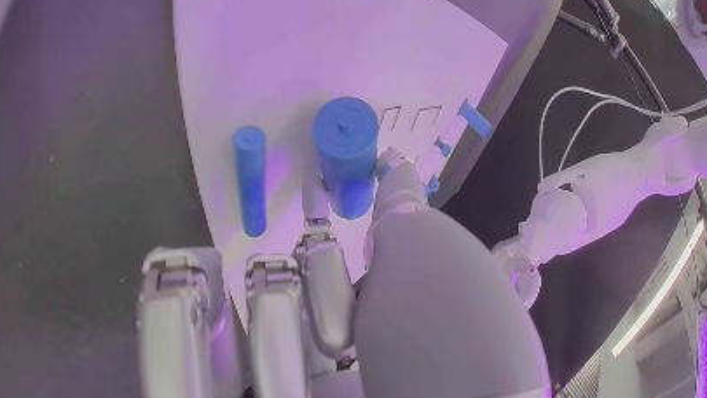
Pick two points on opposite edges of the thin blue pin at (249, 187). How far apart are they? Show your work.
True span ~ 4.9 cm
Endpoints: (249, 126), (249, 236)
Span in the image = 236 - 126 = 110 px
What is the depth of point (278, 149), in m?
0.12
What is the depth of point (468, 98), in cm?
27.4
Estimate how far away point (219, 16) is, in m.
0.06
